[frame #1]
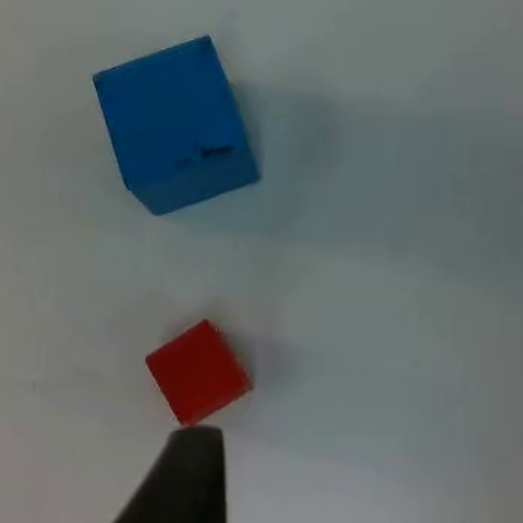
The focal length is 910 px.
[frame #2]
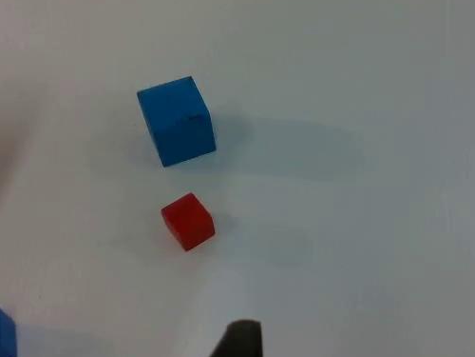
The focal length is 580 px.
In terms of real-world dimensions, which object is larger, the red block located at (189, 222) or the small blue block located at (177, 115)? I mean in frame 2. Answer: small blue block
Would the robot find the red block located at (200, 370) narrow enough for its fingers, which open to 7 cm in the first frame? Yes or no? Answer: Yes
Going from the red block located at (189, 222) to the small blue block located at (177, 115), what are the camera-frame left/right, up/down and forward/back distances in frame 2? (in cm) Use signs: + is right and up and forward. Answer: (-1.4, 8.5, 2.7)
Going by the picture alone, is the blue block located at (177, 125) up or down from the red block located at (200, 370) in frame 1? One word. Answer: up
